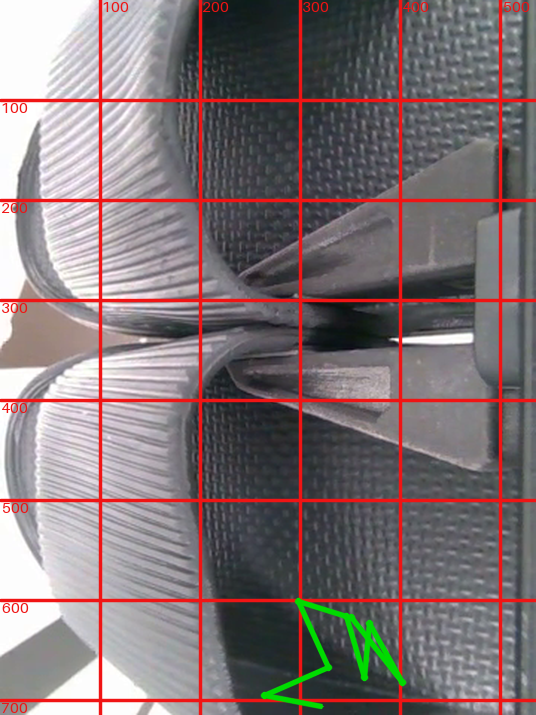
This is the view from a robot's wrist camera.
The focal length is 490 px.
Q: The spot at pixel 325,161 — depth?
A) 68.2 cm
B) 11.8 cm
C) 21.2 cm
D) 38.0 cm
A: B) 11.8 cm
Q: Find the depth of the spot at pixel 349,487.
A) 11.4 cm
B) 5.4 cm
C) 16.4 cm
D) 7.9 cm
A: A) 11.4 cm
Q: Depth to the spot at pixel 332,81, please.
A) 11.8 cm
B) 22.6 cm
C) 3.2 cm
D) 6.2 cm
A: A) 11.8 cm
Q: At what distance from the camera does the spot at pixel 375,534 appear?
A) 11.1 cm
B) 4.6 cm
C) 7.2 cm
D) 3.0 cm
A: A) 11.1 cm
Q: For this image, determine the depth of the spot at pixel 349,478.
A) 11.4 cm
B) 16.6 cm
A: A) 11.4 cm
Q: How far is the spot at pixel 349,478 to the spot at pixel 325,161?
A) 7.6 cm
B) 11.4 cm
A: A) 7.6 cm
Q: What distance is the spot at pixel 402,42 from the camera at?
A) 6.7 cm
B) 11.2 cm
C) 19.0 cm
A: B) 11.2 cm
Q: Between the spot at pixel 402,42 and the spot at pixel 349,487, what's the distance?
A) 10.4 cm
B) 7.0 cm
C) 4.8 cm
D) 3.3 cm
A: A) 10.4 cm
